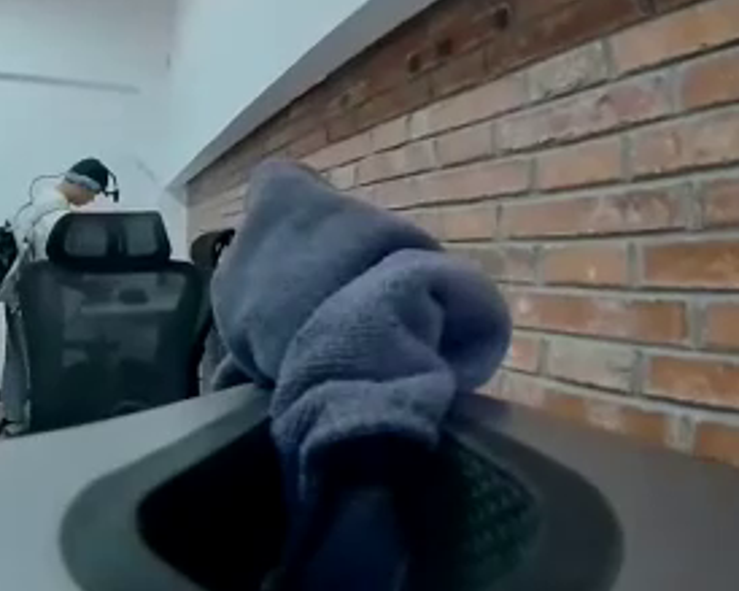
Can you estimate how far the point at 648,49 is from the point at 260,90?
A: 137.3 centimeters
B: 52.6 centimeters
C: 32.5 centimeters
D: 84.9 centimeters
D
How far into the scene is the cloth at 349,300, counting from the camera?
A: 30.1 centimeters
B: 9.2 centimeters
C: 16.7 centimeters
B
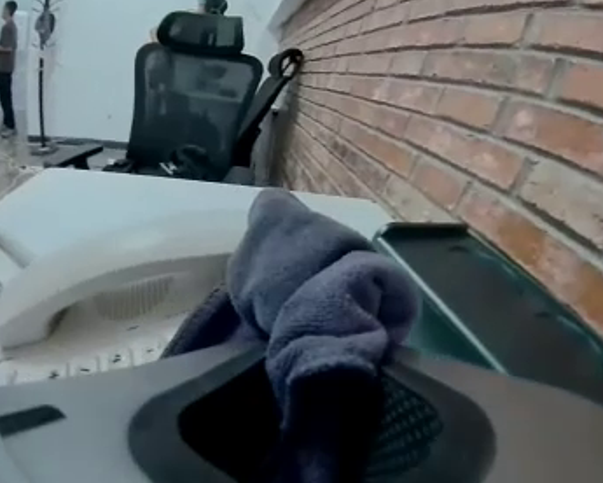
Can you estimate how far the point at 530,289 is from the cloth at 315,287?
A: 16.6 centimeters
B: 7.5 centimeters
C: 24.7 centimeters
D: 11.2 centimeters
C
How far into the scene is the point at 151,88, counting from the camera?
A: 46.5 centimeters
B: 85.6 centimeters
B
